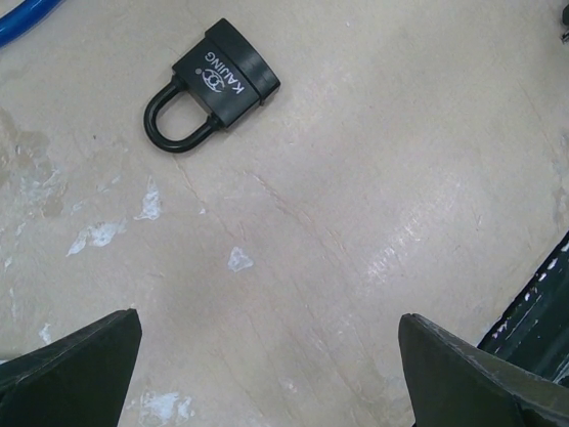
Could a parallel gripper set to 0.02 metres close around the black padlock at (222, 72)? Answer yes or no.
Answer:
No.
